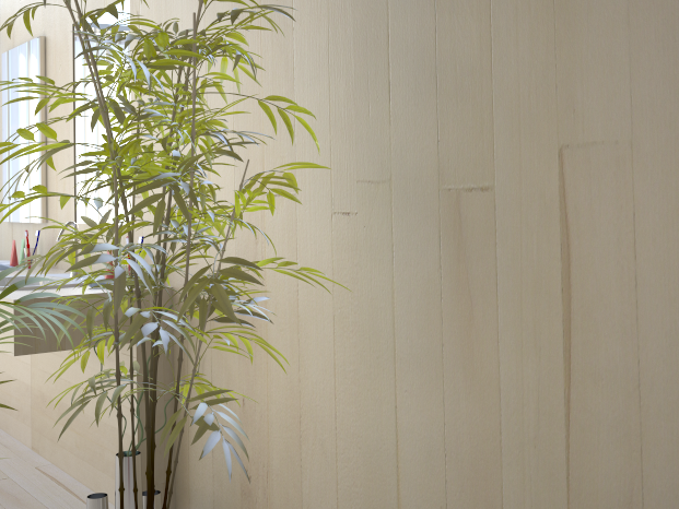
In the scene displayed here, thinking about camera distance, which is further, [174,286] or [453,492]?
[174,286]

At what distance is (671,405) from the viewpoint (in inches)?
66.0

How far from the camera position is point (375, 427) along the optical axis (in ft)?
7.97

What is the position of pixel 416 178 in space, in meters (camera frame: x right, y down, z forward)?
(0.18, -0.18, 2.24)

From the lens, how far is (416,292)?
2.26m

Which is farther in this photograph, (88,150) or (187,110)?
(88,150)

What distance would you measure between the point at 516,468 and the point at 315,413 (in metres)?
0.77

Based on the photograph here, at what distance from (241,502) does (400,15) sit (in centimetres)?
160

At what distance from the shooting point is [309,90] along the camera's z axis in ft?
8.54

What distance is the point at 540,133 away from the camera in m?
1.89

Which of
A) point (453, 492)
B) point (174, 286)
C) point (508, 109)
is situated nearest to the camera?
point (508, 109)

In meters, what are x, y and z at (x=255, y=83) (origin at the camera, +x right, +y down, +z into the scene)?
(-0.25, -0.51, 2.85)

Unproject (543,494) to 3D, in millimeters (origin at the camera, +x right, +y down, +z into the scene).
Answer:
(406, 474, 1952)

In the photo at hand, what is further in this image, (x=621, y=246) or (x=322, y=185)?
(x=322, y=185)

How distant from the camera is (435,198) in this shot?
2180mm

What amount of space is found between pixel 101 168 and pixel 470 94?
787 mm

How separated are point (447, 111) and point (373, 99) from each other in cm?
29

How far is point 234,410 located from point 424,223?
1125 millimetres

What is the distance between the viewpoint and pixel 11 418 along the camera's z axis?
15.2 ft

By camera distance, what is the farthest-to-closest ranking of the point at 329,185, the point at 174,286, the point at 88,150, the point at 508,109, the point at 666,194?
the point at 88,150
the point at 174,286
the point at 329,185
the point at 508,109
the point at 666,194

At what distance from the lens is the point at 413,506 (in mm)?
2314

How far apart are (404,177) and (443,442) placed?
0.61 m

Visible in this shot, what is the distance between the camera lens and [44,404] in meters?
4.22
